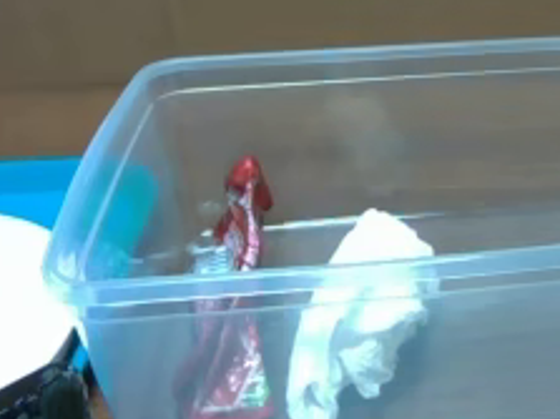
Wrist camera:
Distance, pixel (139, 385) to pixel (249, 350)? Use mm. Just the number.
42
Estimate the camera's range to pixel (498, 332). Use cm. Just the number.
28.9
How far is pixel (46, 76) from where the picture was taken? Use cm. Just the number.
67.0
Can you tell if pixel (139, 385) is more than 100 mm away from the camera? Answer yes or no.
Yes
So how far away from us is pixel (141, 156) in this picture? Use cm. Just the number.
39.2
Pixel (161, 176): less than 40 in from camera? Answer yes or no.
Yes
